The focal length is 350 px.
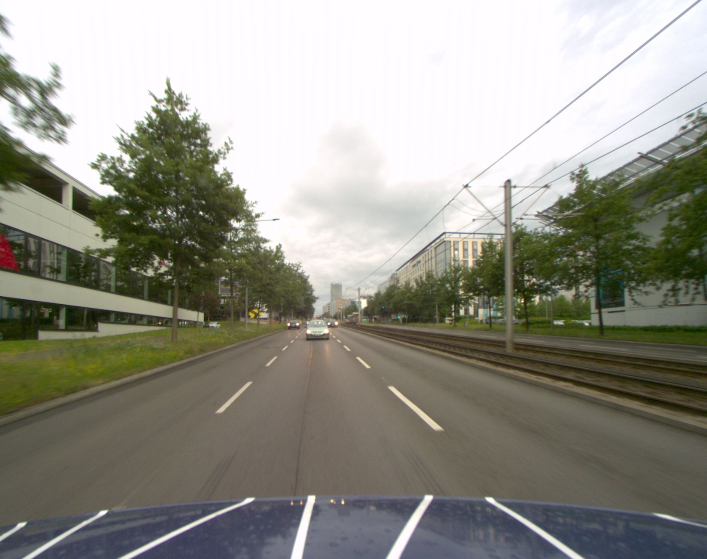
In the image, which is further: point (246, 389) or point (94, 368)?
point (94, 368)

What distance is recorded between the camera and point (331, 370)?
10.6m

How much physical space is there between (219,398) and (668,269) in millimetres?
24498

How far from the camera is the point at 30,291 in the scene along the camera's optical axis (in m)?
18.6

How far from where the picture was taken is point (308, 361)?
42.9 ft

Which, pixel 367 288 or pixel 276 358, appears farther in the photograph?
pixel 367 288

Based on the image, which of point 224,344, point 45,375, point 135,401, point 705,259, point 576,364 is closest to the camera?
point 135,401

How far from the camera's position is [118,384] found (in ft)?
26.0

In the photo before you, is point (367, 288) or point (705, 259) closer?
point (705, 259)

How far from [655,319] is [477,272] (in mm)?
19209

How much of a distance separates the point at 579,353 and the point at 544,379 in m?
7.59

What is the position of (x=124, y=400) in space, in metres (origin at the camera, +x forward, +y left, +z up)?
(6.83, 5.07, -2.63)

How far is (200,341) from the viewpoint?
760 inches

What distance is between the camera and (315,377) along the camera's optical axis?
31.1 ft

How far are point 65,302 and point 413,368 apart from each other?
24.1 metres

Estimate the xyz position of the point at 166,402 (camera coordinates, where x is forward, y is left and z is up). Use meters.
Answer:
(6.72, 4.02, -2.61)

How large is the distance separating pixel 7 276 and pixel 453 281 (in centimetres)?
5784

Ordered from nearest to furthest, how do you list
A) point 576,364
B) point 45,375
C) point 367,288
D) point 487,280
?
point 45,375 < point 576,364 < point 487,280 < point 367,288

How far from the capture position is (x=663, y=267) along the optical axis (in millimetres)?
21048

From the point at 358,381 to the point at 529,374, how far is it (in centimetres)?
459

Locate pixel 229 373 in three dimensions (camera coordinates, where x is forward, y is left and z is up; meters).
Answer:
(10.30, 3.97, -2.96)

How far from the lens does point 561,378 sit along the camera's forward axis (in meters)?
9.83

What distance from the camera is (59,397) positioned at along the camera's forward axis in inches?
247
